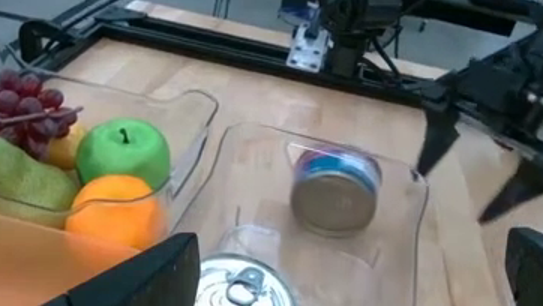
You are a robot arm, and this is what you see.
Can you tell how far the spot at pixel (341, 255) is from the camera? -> Approximately 0.444 meters.
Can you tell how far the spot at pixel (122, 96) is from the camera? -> Approximately 0.475 meters.
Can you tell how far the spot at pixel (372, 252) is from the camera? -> Approximately 0.453 meters.
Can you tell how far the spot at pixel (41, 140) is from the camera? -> Approximately 0.392 meters.
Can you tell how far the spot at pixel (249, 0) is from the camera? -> Approximately 3.220 meters.
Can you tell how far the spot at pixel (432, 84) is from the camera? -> Approximately 0.479 meters.
